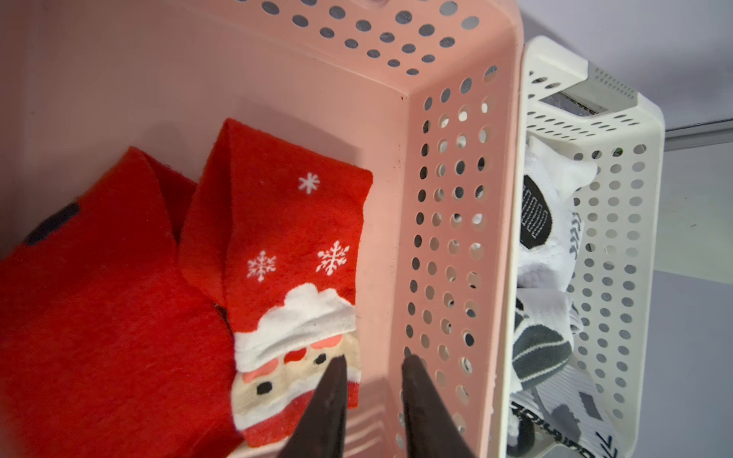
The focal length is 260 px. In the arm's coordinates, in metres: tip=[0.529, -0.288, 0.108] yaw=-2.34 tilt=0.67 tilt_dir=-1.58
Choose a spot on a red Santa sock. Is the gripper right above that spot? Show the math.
Red Santa sock: at (289, 258)
Spot straight below the gripper: (312, 312)
Offset right in the picture ≈ -0.015 m
Offset up in the picture ≈ 0.033 m
Picture right, in the arm's axes = (cos(yaw), sin(yaw)) = (cos(-2.34), sin(-2.34)) = (-0.696, -0.718)
Picture up, in the arm's axes = (-sin(yaw), cos(yaw)) = (0.718, -0.696)
Move = offset right * picture right + offset up * picture up = -0.015 * (-0.696, -0.718) + 0.033 * (0.718, -0.696) = (0.034, -0.012) m
New position = tip + move = (0.529, -0.288) + (0.034, -0.012) = (0.563, -0.300) m
Length of the move = sqrt(0.034^2 + (-0.012)^2) = 0.036 m
Lined up (within 0.02 m)? 0.036 >= 0.02, so no
